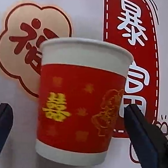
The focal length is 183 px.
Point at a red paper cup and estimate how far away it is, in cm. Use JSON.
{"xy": [79, 102], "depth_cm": 10.3}
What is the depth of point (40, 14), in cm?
17.6
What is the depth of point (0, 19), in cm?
15.7
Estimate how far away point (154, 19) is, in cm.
25.8
